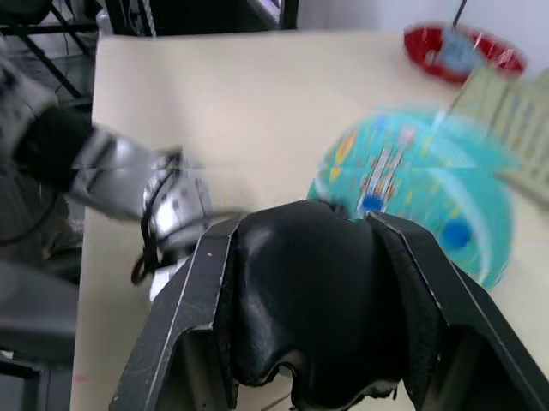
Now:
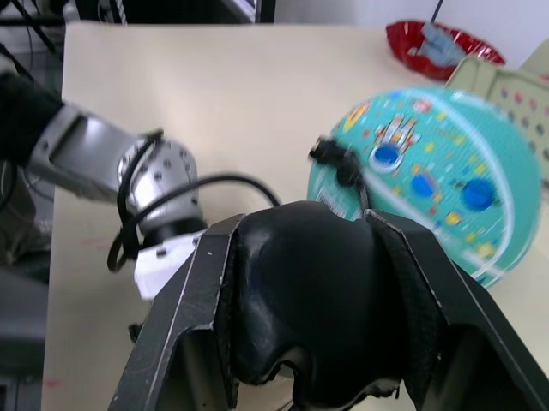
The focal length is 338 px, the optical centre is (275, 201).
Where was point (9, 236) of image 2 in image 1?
[48, 233]
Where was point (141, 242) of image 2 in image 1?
[159, 261]
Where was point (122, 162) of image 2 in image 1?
[146, 190]
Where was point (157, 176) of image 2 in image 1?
[175, 204]
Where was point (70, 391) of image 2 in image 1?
[99, 387]
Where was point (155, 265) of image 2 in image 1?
hidden
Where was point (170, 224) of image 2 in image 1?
[184, 247]
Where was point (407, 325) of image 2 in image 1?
on the gripper
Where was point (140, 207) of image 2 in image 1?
[160, 232]
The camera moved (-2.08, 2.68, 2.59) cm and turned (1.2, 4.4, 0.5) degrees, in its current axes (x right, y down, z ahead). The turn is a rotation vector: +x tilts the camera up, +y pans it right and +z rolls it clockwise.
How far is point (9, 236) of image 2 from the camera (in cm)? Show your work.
In image 1: (48, 233)
Lens distortion: too large to triangulate
Depth ≈ 94.9 cm
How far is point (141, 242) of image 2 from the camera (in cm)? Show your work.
In image 1: (159, 261)
Lens distortion: small
Corrected for the turn = (159, 261) rotated by (-1.2, -4.4, -0.5) degrees = (129, 271)
Disparity in y = 271 − 242 = 29 px
Pixels from centre = 271 − 201 = 70 px
Depth = (focal length × move down − pixels from centre × move ahead) / disparity = (338 × 2.68 − 70 × 2.59) / 29 = (905.84 − 181.3) / 29 = 724.54 / 29 = 25.0 cm
